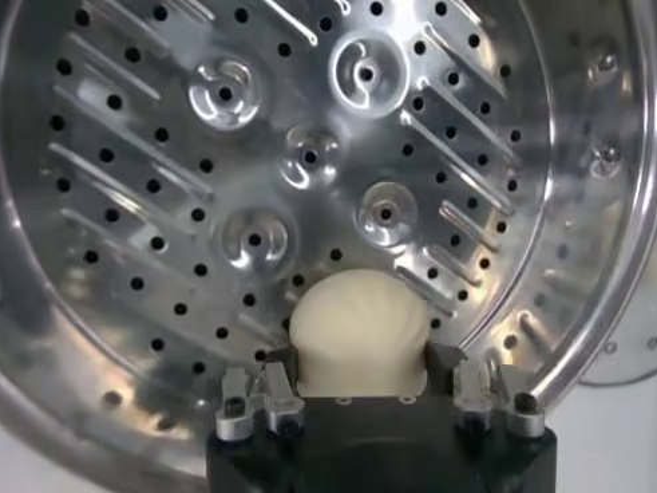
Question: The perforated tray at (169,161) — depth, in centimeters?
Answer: 21.6cm

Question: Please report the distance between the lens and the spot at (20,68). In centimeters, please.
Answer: 19.5cm

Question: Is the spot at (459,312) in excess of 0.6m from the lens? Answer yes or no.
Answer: no

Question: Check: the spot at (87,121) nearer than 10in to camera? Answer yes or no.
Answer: yes

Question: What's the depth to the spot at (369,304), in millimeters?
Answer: 225mm

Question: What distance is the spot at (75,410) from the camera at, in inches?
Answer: 7.2in

